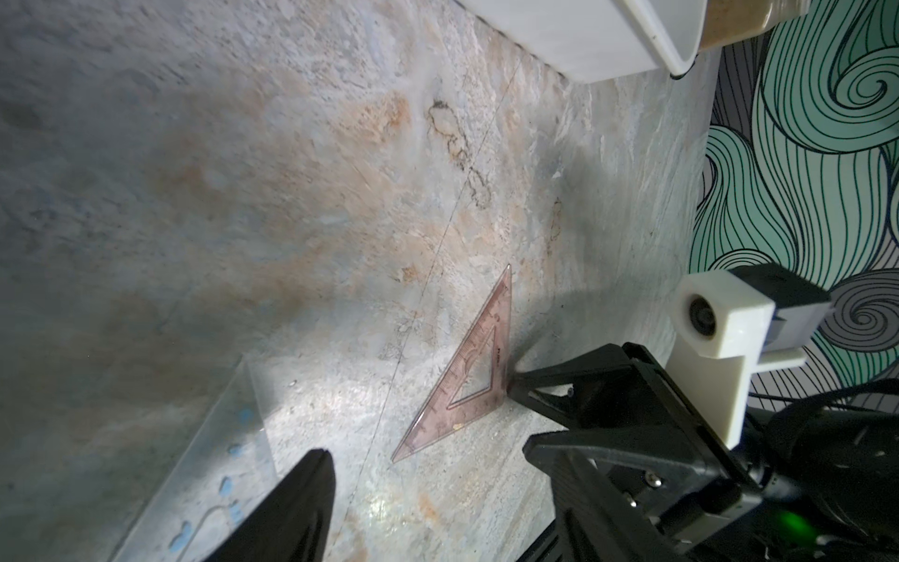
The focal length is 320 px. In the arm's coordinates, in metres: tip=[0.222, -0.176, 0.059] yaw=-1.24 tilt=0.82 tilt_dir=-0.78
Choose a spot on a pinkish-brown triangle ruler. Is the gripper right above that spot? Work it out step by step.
Pinkish-brown triangle ruler: pixel (479, 341)
Where the gripper would land: (358, 401)
Error right in the image ≈ 0.078 m
Error up in the image ≈ 0.008 m
Image right, in the arm's axes = (cos(yaw), sin(yaw)) = (cos(-1.24), sin(-1.24)) = (0.325, -0.946)
Image up, in the arm's axes = (-sin(yaw), cos(yaw)) = (0.946, 0.325)
Move = error right · image right + error up · image up = 0.078 · (0.325, -0.946) + 0.008 · (0.946, 0.325) = (0.033, -0.071) m
Goal = tip + move = (0.222, -0.176) + (0.033, -0.071) = (0.255, -0.247) m
Distance to move = √(0.033² + (-0.071)²) = 0.078 m
Lined up (within 0.02 m)? 0.078 ≥ 0.02, so no
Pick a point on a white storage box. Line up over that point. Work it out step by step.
White storage box: pixel (583, 38)
Where the gripper would land: (358, 401)
Error right in the image ≈ 0.102 m
Error up in the image ≈ 0.152 m
Image right, in the arm's axes = (cos(yaw), sin(yaw)) = (cos(-1.24), sin(-1.24)) = (0.325, -0.946)
Image up, in the arm's axes = (-sin(yaw), cos(yaw)) = (0.946, 0.325)
Move = error right · image right + error up · image up = 0.102 · (0.325, -0.946) + 0.152 · (0.946, 0.325) = (0.177, -0.047) m
Goal = tip + move = (0.222, -0.176) + (0.177, -0.047) = (0.399, -0.223) m
Distance to move = √(0.177² + (-0.047)²) = 0.183 m
Lined up already (within 0.02 m)? 0.183 ≥ 0.02, so no
